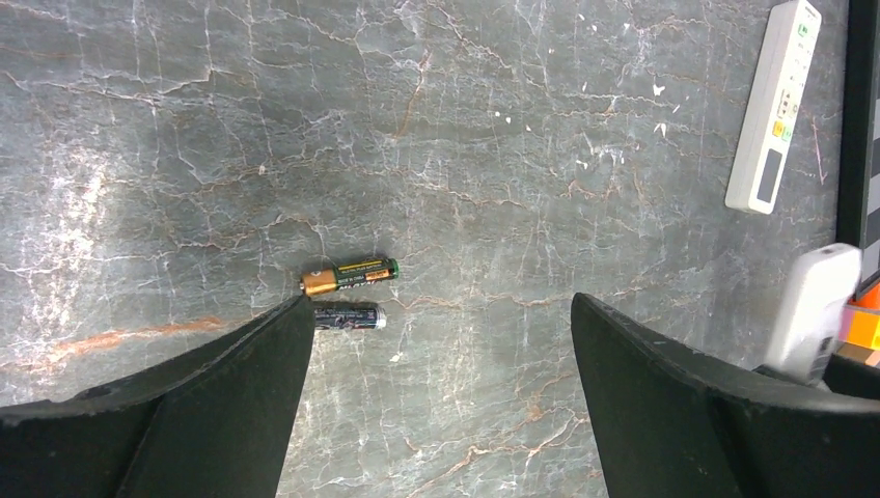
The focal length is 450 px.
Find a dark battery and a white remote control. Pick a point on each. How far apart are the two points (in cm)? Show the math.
Dark battery: at (334, 279), depth ≈ 18.9 cm
White remote control: at (796, 20), depth ≈ 31.1 cm
Gap across the image ≈ 33.9 cm
Depth gap = 31.1 - 18.9 = 12.2 cm
Distance = √(gap across the image² + depth gap²) = √(33.9² + 12.2²) = 36.0 cm
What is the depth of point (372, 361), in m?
0.21
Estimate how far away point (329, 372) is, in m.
0.20
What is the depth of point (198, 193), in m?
0.17
